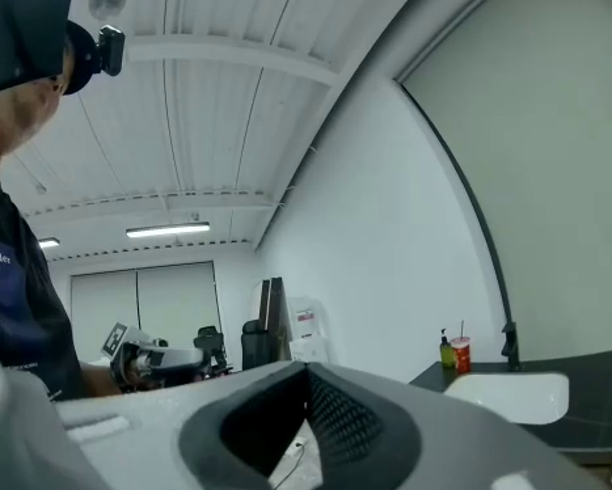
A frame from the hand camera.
Q1. Looking at this photo, what's the depth of the point at (x=383, y=336), in m? Leave out the unit.
A1. 1.22

Q2. is the point at (x=190, y=333) behind the point at (x=412, y=220) depth-wise
(Y/N)
A2. Y

Q3. Next, the distance between the point at (x=232, y=342) and the point at (x=161, y=273). Answer in m. Leave out the unit.
A3. 2.09

Q4. Which has the larger distance to the camera, the point at (x=480, y=185) or the point at (x=372, y=87)?
A4. point at (x=372, y=87)

Q5. Find the depth of the point at (x=232, y=342). Answer in m. Leave out the unit.
A5. 3.55

Q6. Estimate depth: the point at (x=161, y=273). Answer in m. Leave out the unit.
A6. 3.57

Q7. Estimate how far the point at (x=412, y=220) lies from the point at (x=480, y=185) in the physical scene. Answer in m. Leave out the unit.
A7. 0.41

